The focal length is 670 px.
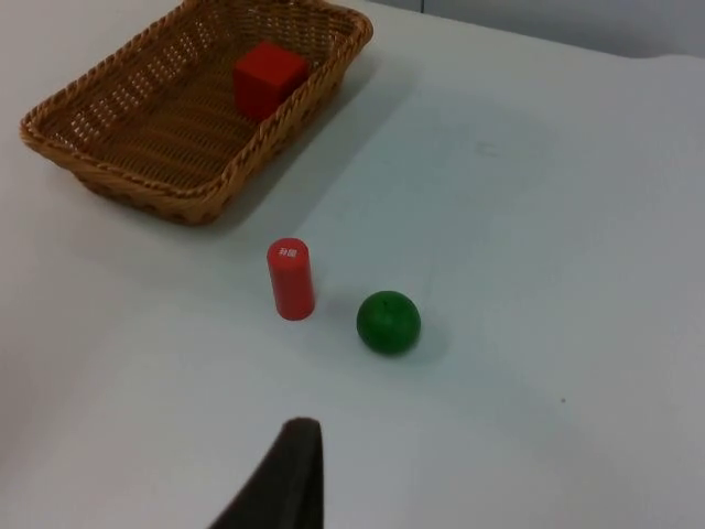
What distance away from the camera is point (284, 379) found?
45.3 cm

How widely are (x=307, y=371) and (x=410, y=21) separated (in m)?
0.464

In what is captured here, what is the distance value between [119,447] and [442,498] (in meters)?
0.203

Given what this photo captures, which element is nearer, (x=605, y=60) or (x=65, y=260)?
(x=65, y=260)

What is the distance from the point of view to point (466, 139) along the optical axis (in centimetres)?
61.0

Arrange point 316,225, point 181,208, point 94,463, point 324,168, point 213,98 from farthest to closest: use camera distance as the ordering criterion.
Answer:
point 213,98, point 324,168, point 316,225, point 181,208, point 94,463

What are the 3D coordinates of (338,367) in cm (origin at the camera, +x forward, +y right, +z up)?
(45.7, -0.9, -5.7)

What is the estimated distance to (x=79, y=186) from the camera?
589 millimetres

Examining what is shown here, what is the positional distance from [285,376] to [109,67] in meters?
0.334

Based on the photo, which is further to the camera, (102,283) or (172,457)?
(102,283)

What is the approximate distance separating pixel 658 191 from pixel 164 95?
451 mm

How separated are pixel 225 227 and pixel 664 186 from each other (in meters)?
0.364

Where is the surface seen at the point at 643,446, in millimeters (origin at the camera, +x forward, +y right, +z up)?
(411, 177, -99)

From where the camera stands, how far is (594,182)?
22.28 inches

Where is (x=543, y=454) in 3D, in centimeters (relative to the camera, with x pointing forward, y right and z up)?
(41.1, 11.7, -10.4)

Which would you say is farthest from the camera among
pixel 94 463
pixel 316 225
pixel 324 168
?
pixel 324 168

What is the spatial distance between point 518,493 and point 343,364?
0.139 meters

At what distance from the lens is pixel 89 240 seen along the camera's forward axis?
1.789 ft

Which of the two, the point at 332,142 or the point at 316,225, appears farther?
the point at 332,142

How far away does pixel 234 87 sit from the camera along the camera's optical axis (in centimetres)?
65.6

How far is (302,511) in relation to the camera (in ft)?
0.287

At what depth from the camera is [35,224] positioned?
22.04 inches

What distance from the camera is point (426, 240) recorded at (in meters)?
0.531
